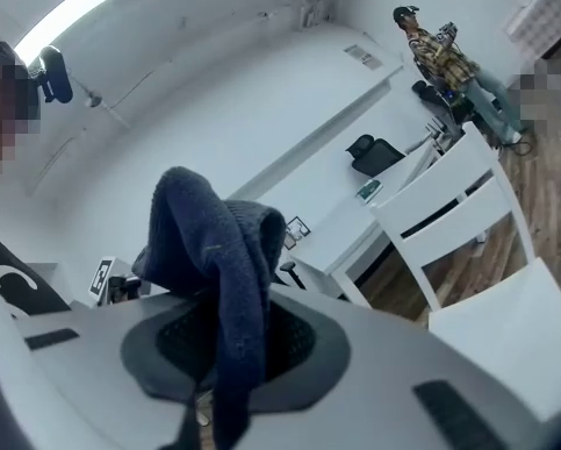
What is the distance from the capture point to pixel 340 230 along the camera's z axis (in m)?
0.957

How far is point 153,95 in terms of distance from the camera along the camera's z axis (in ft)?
4.384

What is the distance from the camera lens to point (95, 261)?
4.319 ft

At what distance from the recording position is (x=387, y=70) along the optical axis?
183.4cm

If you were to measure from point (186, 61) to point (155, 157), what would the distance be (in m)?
1.198

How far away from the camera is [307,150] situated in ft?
5.705

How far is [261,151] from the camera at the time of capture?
1.564 meters

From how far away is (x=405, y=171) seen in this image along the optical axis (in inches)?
32.72

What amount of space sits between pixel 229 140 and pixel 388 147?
5.202ft

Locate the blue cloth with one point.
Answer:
(215,251)

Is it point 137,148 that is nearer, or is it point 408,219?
point 408,219

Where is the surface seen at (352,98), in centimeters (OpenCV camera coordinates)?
(89.9, -142.0, 171.4)

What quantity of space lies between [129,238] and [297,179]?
181.9 cm

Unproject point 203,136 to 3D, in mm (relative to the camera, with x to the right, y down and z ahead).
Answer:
(-756, -887, 1516)

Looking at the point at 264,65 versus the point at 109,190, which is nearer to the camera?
the point at 109,190

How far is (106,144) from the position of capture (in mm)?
1351

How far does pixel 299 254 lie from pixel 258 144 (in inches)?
42.24

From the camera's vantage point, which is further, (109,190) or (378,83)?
(378,83)
